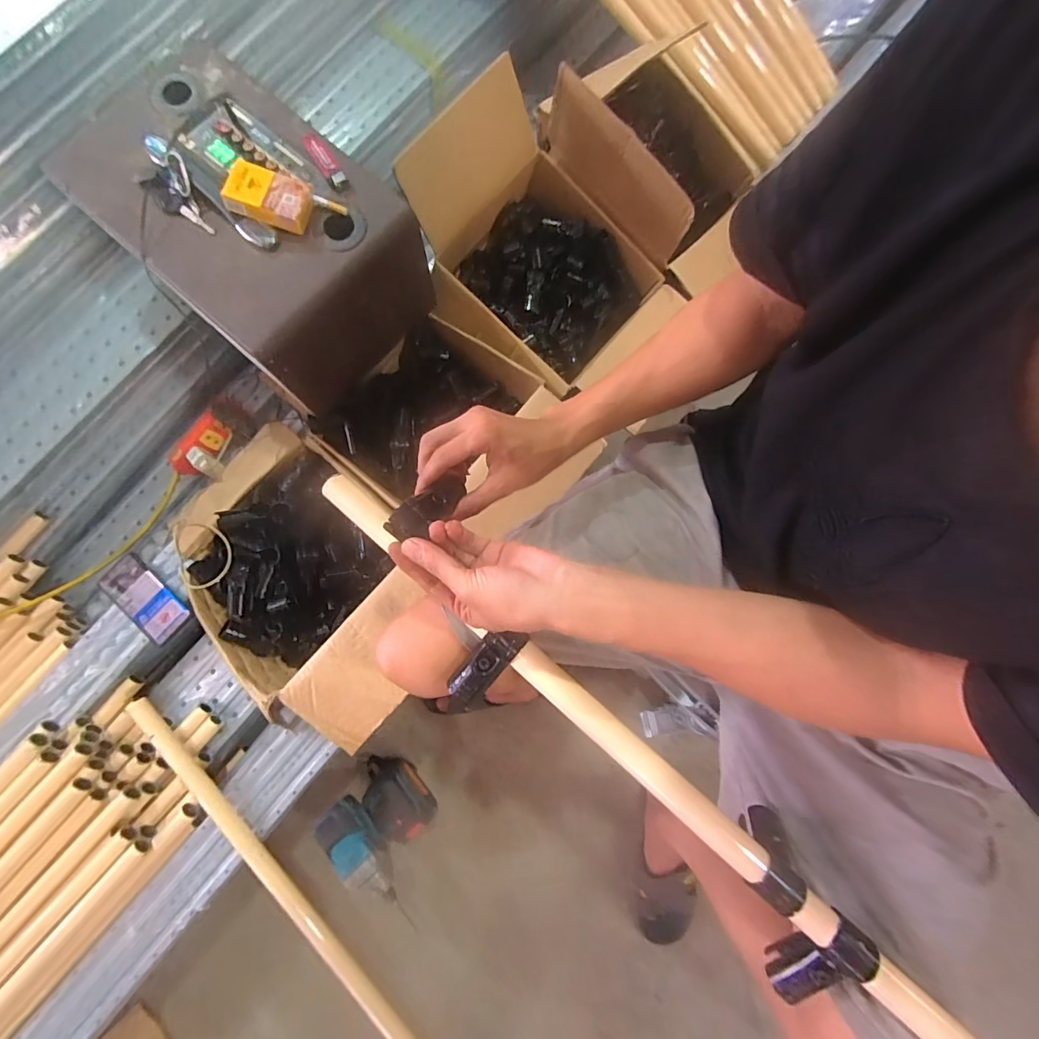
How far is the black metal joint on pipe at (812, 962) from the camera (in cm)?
36.6
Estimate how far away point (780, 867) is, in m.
0.384
